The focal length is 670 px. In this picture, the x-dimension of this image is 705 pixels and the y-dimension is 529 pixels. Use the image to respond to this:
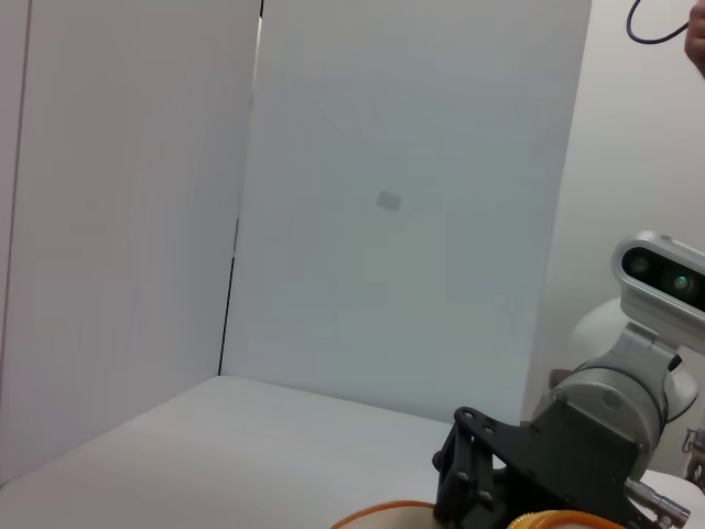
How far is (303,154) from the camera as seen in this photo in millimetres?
893

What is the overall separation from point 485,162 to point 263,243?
31.2 cm

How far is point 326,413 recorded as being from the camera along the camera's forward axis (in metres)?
0.832

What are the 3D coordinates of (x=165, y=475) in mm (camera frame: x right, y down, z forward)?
(-163, 190, 615)

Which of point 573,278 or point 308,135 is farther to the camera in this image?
point 573,278

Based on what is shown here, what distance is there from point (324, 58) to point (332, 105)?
0.060 m

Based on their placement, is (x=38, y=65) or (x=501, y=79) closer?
(x=38, y=65)

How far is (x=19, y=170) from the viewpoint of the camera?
515 mm

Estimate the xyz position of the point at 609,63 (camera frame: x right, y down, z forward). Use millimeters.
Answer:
(828, -640, 2122)

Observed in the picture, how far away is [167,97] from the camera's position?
0.705 meters

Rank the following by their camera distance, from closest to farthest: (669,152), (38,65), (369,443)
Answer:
1. (38,65)
2. (369,443)
3. (669,152)

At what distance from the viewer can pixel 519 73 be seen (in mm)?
819

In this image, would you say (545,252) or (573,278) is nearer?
(545,252)

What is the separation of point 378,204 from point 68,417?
1.465 ft

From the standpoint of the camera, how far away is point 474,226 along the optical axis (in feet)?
2.779

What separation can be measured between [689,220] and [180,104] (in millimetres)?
1864

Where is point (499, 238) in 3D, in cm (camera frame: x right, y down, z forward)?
(19.3, -3.6, 84.1)

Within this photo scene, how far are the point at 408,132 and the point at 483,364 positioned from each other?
0.311 meters

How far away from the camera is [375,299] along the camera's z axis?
2.906ft

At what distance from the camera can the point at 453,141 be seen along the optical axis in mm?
843

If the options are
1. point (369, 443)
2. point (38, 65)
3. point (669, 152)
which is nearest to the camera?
point (38, 65)

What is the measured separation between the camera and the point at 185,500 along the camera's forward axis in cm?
57.4

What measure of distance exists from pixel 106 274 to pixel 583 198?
1869 millimetres
